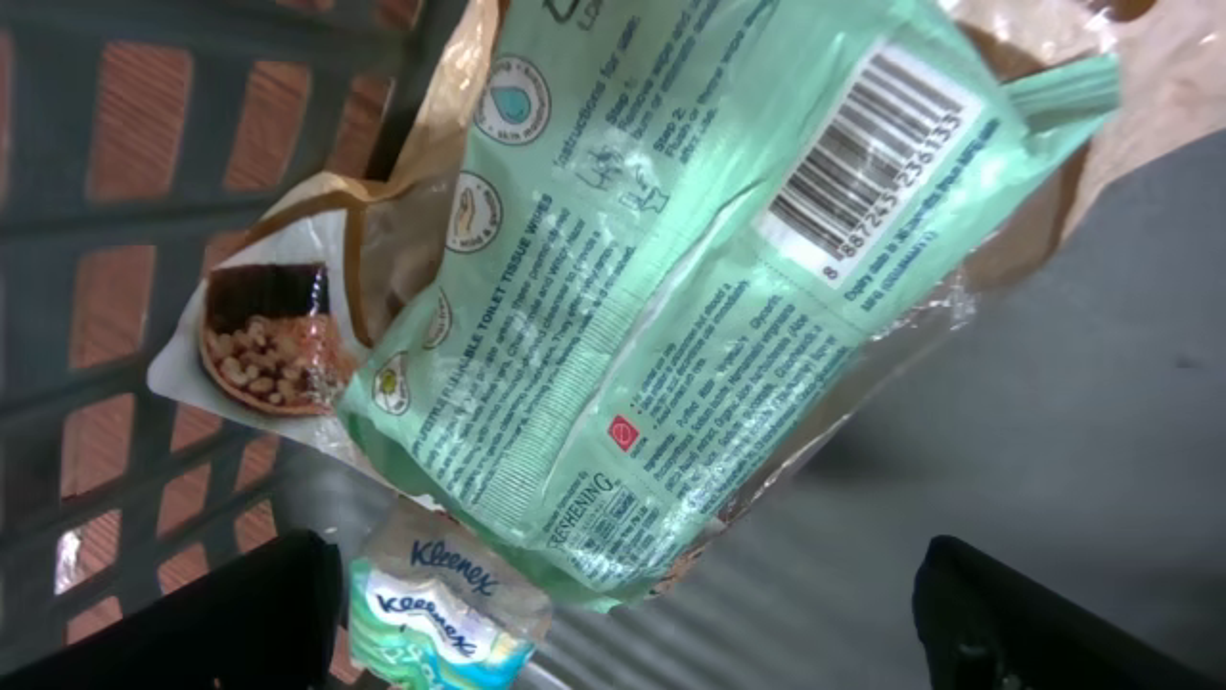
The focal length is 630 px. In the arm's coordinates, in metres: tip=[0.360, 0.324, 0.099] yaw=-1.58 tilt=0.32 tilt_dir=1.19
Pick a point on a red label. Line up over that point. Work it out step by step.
Red label: pixel (623, 432)
Where the gripper would land: (643, 496)
Error right in the picture: about -0.003 m
Error up in the picture: about 0.013 m
Picture right, in the arm's axes = (cos(yaw), sin(yaw)) = (cos(-1.58), sin(-1.58)) = (-0.009, -1.000)
Picture up, in the arm's axes = (-sin(yaw), cos(yaw)) = (1.000, -0.009)
Move = error right * picture right + error up * picture up = -0.003 * (-0.009, -1.000) + 0.013 * (1.000, -0.009) = (0.013, 0.003) m
Goal = tip + move = (0.360, 0.324) + (0.013, 0.003) = (0.373, 0.327) m
Distance to move = sqrt(0.013^2 + 0.003^2) = 0.013 m
Lined up before the move (within 0.02 m)? 0.013 < 0.02, so yes
